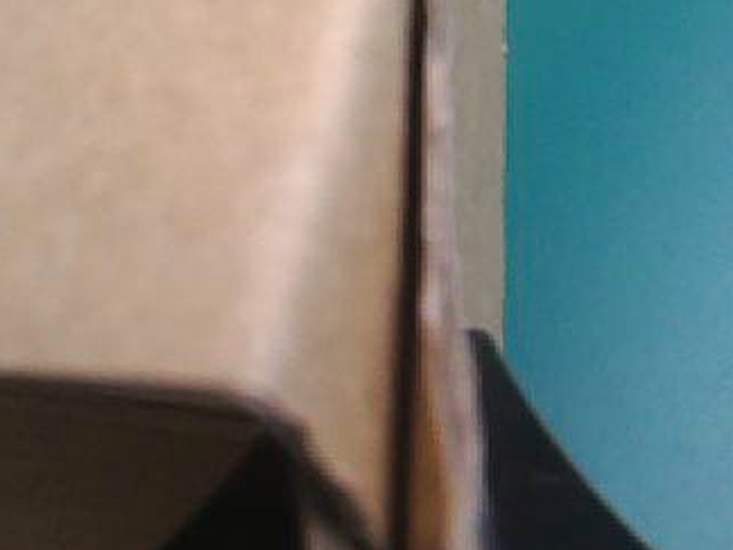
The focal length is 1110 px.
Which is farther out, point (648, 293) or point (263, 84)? Point (648, 293).
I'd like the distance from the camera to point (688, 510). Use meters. About 0.236 m.
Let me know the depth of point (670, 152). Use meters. About 0.274 m.
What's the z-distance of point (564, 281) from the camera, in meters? About 0.263 m.
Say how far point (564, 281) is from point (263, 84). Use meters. About 0.186 m.
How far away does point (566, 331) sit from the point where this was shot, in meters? About 0.257 m.
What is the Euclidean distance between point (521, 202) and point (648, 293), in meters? About 0.037 m.
